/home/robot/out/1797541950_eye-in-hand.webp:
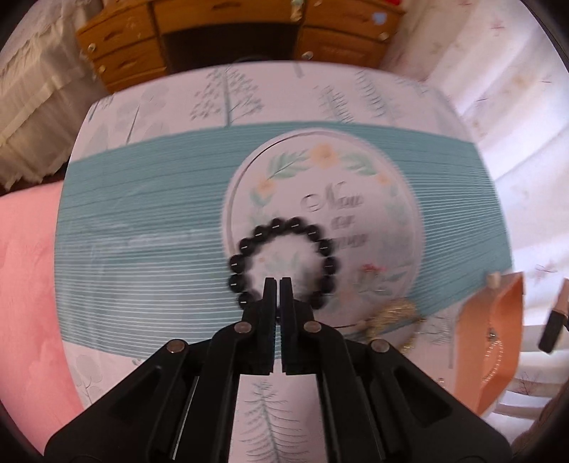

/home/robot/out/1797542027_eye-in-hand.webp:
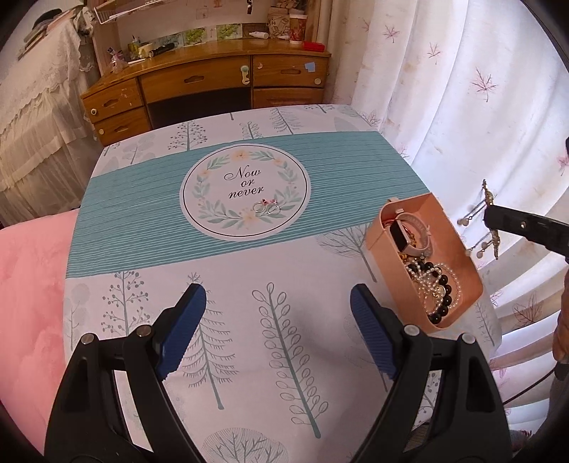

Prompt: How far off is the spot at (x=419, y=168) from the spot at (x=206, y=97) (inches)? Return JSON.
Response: {"value_in": 34.5}

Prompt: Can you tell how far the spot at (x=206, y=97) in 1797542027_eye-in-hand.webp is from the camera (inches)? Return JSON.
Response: {"value_in": 32.2}

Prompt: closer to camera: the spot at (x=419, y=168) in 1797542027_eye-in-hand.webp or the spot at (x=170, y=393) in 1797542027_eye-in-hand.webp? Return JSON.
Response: {"value": "spot at (x=170, y=393) in 1797542027_eye-in-hand.webp"}

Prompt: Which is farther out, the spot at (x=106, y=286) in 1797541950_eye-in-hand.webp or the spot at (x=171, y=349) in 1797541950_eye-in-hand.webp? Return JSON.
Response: {"value": "spot at (x=106, y=286) in 1797541950_eye-in-hand.webp"}

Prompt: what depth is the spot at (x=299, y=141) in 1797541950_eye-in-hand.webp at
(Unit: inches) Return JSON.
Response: {"value_in": 8.5}

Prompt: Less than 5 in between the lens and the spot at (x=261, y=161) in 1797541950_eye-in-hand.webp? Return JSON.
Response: {"value": false}

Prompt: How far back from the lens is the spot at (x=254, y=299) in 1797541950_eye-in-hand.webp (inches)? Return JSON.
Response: {"value_in": 6.6}

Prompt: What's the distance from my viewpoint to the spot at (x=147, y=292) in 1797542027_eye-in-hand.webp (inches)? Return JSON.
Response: {"value_in": 8.9}

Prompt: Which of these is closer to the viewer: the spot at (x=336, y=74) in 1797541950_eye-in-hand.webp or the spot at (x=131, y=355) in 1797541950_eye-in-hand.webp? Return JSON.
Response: {"value": "spot at (x=131, y=355) in 1797541950_eye-in-hand.webp"}

